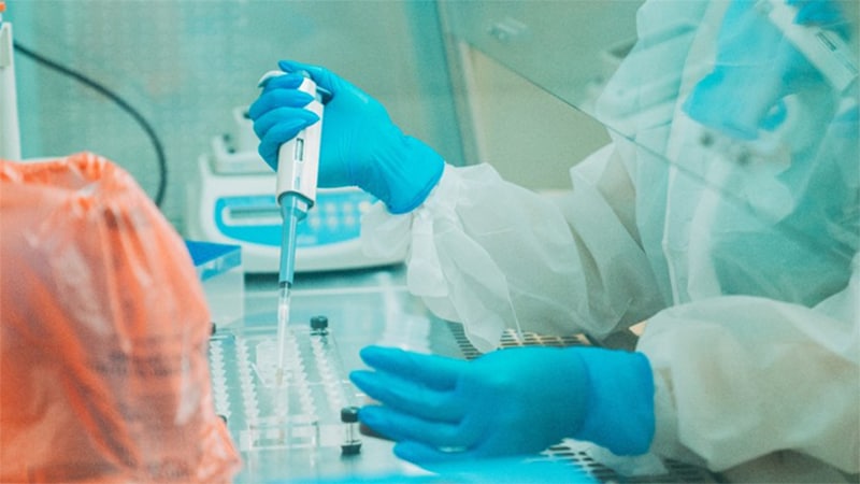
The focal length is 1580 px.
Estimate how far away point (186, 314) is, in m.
0.961
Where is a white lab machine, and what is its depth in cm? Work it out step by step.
Pixel: (257, 211)
Endpoints: (197, 174), (395, 262)
Span in pixels = sqrt((395 - 197)**2 + (262 - 174)**2) = 217 px
True span ~ 21.8 cm
Depth = focal length * true span / span in pixels = 1580 * 21.8 / 217 = 158.7 cm
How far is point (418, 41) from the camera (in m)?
1.803
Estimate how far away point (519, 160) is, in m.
1.728
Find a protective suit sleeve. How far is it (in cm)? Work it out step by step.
Pixel: (521, 255)
Endpoints: (362, 236), (648, 268)
Span in pixels = sqrt((648 - 362)**2 + (268 - 236)**2) = 288 px
True span ~ 24.6 cm
Depth = focal length * true span / span in pixels = 1580 * 24.6 / 288 = 135.0 cm
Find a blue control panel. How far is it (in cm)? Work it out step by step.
Pixel: (311, 230)
Endpoints: (216, 219), (375, 200)
Span in pixels = sqrt((375 - 216)**2 + (219 - 200)**2) = 160 px
True span ~ 16.1 cm
Depth = focal length * true span / span in pixels = 1580 * 16.1 / 160 = 159.0 cm
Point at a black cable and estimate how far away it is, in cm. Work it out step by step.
Pixel: (117, 101)
Endpoints: (16, 41), (167, 166)
Span in pixels = sqrt((167 - 16)**2 + (166 - 41)**2) = 196 px
True span ~ 21.2 cm
Depth = focal length * true span / span in pixels = 1580 * 21.2 / 196 = 170.9 cm
